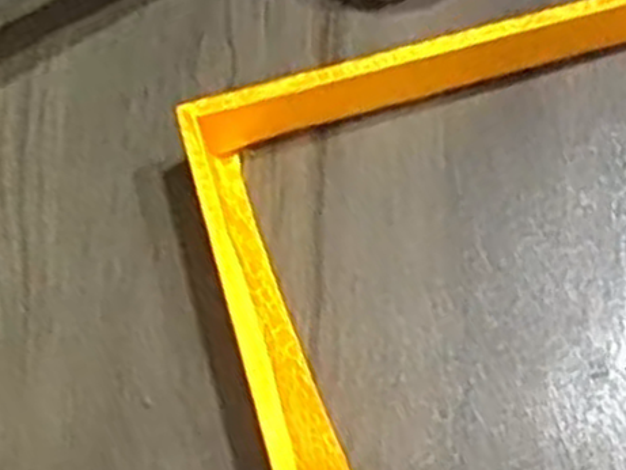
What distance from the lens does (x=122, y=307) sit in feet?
1.054

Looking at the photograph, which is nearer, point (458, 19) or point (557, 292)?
point (557, 292)

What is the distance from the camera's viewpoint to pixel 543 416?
0.977ft

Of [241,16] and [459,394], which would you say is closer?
[459,394]

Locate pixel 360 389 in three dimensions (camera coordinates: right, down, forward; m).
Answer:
(0.014, 0.046, 0.305)

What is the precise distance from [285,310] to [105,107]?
0.099 meters

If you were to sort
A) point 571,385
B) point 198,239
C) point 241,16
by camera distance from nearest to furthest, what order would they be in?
1. point 571,385
2. point 198,239
3. point 241,16

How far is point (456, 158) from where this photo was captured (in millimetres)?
335

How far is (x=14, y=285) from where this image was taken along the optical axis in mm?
331

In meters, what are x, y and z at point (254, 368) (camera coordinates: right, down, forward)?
(-0.016, 0.037, 0.282)

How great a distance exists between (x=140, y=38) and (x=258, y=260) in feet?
0.318

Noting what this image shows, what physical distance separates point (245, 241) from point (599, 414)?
122 millimetres

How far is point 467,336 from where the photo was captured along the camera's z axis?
1.019 ft

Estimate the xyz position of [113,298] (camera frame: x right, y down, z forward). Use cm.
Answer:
(-6.2, 2.0, 32.4)

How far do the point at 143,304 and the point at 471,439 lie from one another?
0.359 ft

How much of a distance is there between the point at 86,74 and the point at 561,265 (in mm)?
176

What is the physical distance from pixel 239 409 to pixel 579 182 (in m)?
0.131

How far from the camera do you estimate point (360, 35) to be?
0.363 m

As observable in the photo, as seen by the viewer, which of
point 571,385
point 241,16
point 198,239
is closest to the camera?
point 571,385

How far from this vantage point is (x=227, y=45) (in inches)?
14.26

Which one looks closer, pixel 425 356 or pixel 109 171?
pixel 425 356

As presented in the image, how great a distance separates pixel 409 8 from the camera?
36.4cm

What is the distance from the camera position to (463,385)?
30.4cm
